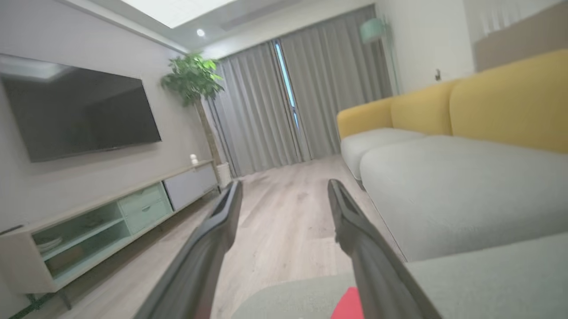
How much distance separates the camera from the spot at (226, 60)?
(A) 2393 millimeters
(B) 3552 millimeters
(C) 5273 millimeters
B
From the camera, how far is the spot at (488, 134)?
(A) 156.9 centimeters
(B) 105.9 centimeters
B
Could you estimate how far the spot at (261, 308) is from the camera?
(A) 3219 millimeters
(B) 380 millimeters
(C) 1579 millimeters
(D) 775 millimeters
B
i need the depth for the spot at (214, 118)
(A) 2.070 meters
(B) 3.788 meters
B
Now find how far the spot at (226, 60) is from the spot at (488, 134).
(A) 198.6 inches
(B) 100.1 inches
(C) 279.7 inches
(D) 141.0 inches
D
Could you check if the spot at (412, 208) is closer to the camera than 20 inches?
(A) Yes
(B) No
B
